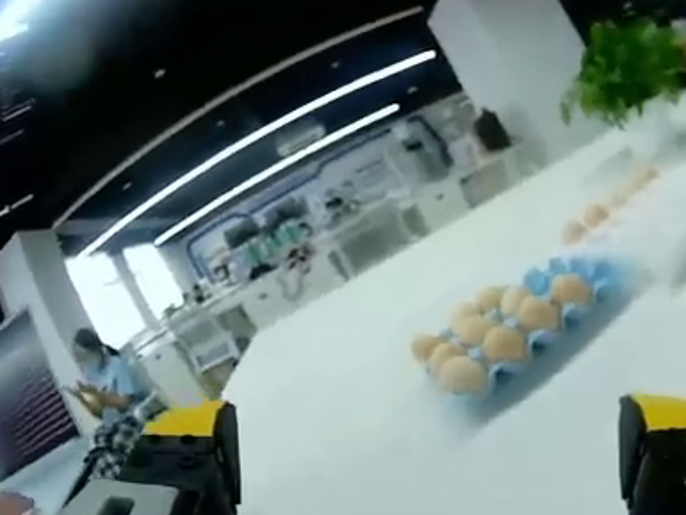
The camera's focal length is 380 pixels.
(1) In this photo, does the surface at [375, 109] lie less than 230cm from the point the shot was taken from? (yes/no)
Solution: No
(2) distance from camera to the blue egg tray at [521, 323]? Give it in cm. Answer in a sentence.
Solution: The distance from the camera to the blue egg tray at [521, 323] is 33.3cm.
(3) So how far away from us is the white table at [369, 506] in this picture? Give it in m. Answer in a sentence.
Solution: The white table at [369, 506] is at a depth of 0.283m.
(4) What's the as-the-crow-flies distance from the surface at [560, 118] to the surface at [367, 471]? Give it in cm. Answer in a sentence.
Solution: The direct distance between the surface at [560, 118] and the surface at [367, 471] works out to 368.5cm.
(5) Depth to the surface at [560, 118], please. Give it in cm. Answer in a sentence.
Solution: Relative to the camera, the surface at [560, 118] sits at a depth of 300.3cm.
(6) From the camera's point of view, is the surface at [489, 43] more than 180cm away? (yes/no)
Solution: Yes
